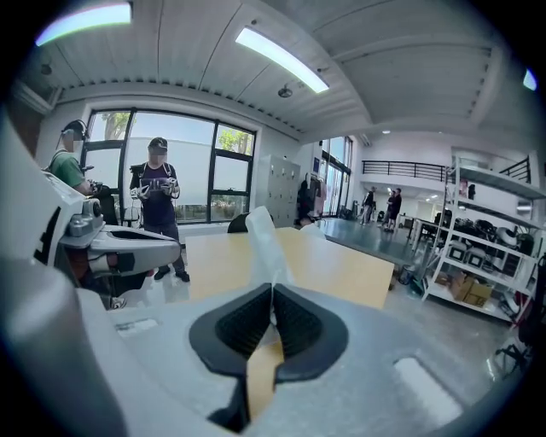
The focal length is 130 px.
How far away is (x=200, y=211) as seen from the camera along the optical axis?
7.811 feet

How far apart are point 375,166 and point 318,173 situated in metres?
2.666

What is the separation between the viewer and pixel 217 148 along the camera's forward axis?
2246 mm

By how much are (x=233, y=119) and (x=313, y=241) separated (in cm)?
261.7

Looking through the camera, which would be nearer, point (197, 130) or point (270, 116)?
point (197, 130)

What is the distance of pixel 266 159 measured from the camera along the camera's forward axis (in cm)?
236.1

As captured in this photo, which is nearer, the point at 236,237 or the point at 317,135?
the point at 236,237

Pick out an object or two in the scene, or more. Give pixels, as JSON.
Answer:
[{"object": "white sheet", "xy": [260, 240]}]

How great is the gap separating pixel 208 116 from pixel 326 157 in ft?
12.798

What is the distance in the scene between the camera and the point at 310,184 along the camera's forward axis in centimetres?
335.9

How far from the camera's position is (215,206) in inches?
99.81

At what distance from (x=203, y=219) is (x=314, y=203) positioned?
287.3 cm

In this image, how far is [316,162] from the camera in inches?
146.71

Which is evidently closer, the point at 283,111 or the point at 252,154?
the point at 283,111

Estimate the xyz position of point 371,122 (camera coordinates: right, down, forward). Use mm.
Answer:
(1739, -1745, 1657)

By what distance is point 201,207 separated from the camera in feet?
7.770

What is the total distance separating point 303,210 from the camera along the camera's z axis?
3526 millimetres

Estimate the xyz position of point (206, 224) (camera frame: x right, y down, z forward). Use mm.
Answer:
(-1412, 92, 2510)
